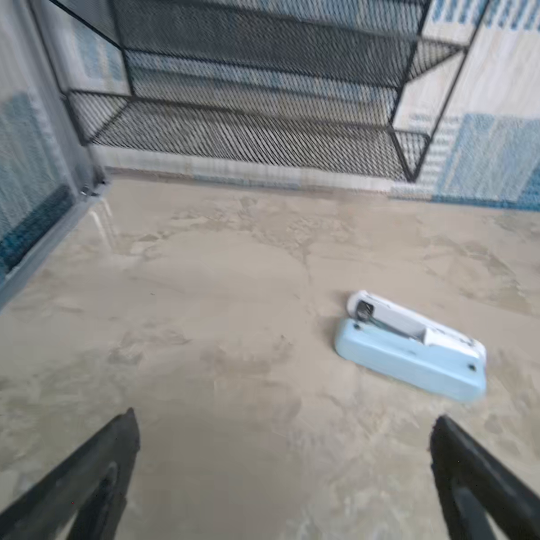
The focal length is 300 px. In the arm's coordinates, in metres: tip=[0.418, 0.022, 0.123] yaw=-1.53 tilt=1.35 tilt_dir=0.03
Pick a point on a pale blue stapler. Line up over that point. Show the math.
Pale blue stapler: at (389, 338)
Spot straight below the gripper: (268, 529)
Offset right in the image ≈ 0.084 m
Offset up in the image ≈ 0.095 m
Image right, in the arm's axes = (cos(yaw), sin(yaw)) = (cos(-1.53), sin(-1.53)) = (0.041, -0.999)
Image up, in the arm's axes = (-sin(yaw), cos(yaw)) = (0.999, 0.041)
Move = offset right × image right + offset up × image up = 0.084 × (0.041, -0.999) + 0.095 × (0.999, 0.041) = (0.098, -0.080) m
New position = tip + move = (0.418, 0.022) + (0.098, -0.080) = (0.516, -0.058) m
Distance to move = √(0.098² + (-0.080)²) = 0.127 m
Lined up before moving (within 0.02 m)? 0.127 ≥ 0.02, so no
